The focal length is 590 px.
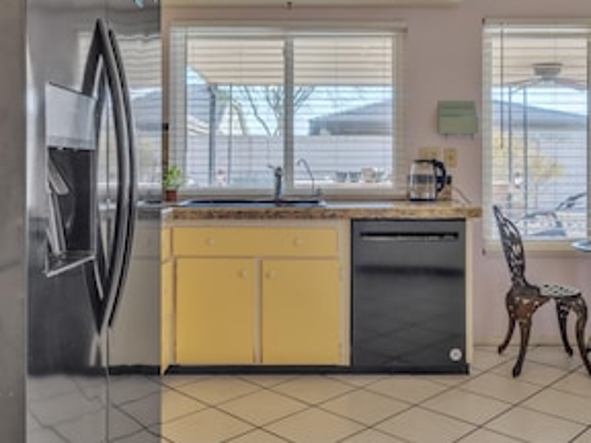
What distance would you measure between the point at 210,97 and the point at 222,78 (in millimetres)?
156

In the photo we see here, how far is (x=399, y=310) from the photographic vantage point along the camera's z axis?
3.42 metres

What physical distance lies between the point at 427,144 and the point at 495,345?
1441 millimetres

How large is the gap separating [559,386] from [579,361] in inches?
20.4

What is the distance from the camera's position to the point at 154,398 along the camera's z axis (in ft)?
6.41

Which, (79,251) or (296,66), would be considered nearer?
(79,251)

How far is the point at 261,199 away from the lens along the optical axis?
13.3 ft

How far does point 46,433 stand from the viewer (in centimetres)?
117

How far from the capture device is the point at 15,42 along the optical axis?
1.00 m

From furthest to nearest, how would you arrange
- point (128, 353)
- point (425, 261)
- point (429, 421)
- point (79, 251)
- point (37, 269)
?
point (425, 261) > point (429, 421) > point (128, 353) > point (79, 251) > point (37, 269)

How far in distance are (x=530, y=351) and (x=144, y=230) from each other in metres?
3.05

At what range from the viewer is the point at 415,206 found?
3.40 meters

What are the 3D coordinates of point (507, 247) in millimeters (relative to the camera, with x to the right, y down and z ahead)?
(1240, 136, 3419)

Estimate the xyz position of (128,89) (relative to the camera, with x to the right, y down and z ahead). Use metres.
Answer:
(-0.43, -0.34, 1.49)

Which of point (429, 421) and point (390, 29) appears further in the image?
point (390, 29)

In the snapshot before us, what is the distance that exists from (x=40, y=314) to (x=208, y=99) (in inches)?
124

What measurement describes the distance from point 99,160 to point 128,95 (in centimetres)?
23

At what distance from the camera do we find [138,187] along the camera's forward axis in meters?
1.62

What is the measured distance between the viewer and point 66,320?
1231 millimetres

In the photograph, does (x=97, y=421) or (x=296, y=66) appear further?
(x=296, y=66)

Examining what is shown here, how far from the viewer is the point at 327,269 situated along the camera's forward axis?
11.1 ft

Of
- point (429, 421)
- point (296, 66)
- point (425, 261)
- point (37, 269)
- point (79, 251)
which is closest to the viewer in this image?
point (37, 269)

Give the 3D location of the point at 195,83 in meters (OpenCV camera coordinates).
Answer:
(-0.70, -0.99, 4.08)
